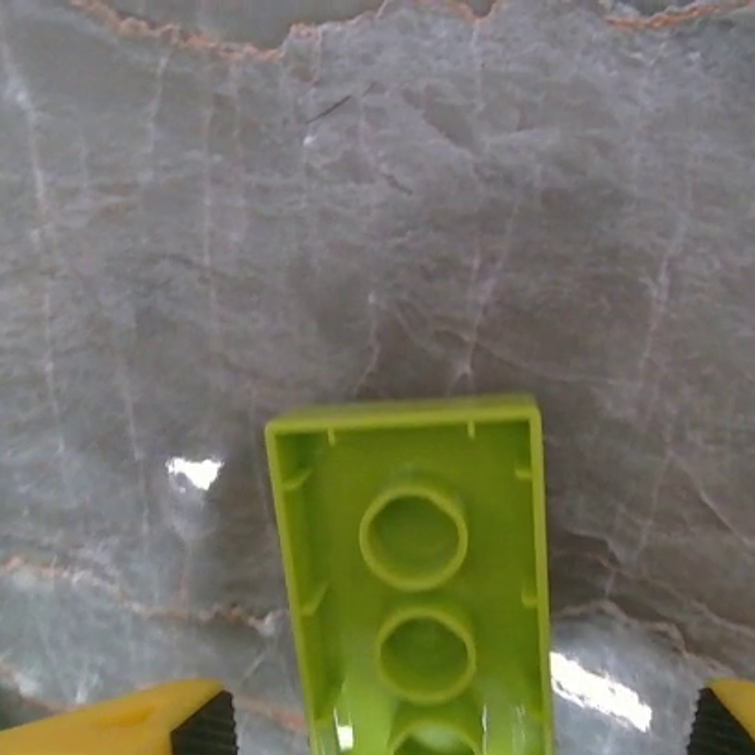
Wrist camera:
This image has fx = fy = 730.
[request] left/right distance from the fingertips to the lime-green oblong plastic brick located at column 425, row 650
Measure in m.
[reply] left: 0.005 m
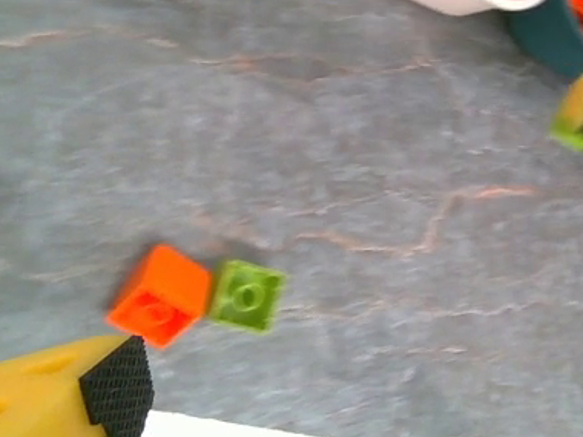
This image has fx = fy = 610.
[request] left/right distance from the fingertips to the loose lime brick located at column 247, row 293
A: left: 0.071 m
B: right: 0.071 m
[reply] A
